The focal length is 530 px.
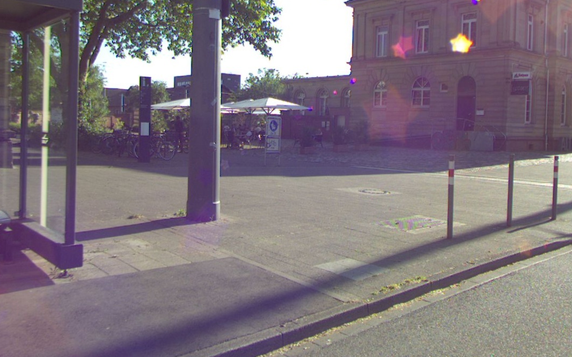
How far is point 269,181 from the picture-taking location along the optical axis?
41.7 feet

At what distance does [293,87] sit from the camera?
173 feet

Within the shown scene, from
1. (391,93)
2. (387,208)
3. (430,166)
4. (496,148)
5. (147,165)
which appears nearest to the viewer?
(387,208)

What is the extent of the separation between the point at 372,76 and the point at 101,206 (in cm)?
3250

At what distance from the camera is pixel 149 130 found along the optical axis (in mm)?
17198

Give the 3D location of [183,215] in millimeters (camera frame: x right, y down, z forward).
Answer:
(-1487, 508, 7719)

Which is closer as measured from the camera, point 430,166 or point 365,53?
point 430,166

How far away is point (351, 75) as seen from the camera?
39765mm

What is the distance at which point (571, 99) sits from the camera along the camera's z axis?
119 feet

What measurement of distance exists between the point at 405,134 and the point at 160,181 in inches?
1020

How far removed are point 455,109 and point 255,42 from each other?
1755 cm

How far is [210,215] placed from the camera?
760 cm

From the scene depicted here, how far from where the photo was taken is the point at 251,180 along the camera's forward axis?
12459mm

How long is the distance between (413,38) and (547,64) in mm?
8387

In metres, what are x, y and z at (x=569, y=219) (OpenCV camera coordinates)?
(4.79, 0.65, 9.36)

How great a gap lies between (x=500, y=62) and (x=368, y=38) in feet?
34.0

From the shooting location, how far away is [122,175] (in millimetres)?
12096

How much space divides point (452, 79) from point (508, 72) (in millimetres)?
3586

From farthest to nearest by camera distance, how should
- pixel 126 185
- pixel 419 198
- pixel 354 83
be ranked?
pixel 354 83, pixel 419 198, pixel 126 185

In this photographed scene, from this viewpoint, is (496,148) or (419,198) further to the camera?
(496,148)

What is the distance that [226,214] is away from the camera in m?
7.95

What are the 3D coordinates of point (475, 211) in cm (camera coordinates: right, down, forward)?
(330, 54, 958)

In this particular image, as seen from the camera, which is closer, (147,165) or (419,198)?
(419,198)
